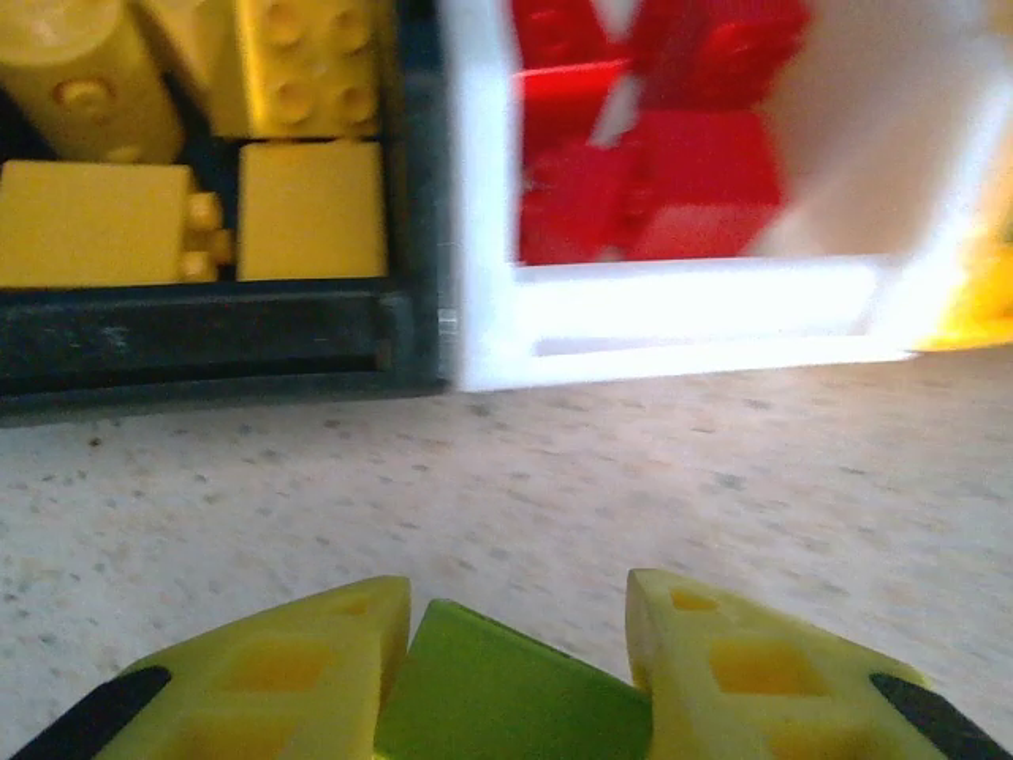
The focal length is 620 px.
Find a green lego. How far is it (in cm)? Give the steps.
Location: (483, 692)
Edge pixels: (398, 680), (618, 680)
Apparent size = 618 - 398 = 220 px
Actual size: about 2.8 cm
Depth = focal length * actual size / apparent size = 620 * 2.8 / 220 = 7.9 cm
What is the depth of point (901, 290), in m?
0.149
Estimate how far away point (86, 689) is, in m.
0.134
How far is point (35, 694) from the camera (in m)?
0.132
